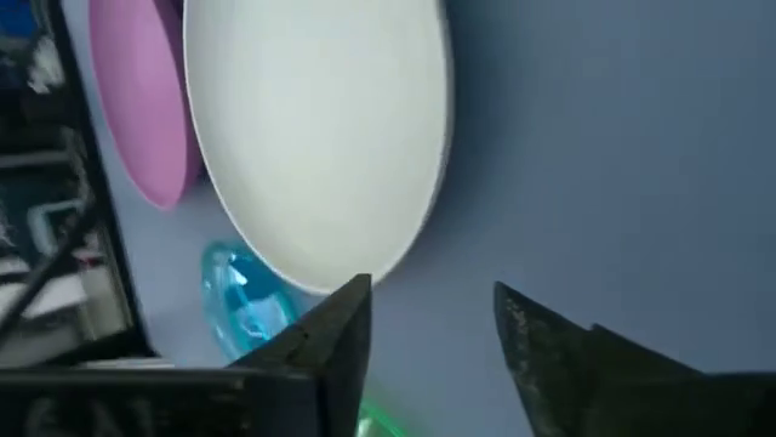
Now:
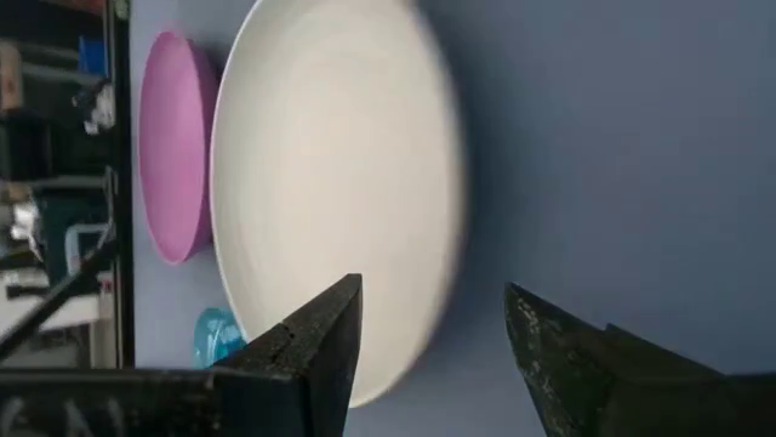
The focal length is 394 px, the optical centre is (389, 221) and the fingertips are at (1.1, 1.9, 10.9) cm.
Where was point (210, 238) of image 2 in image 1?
[204, 173]
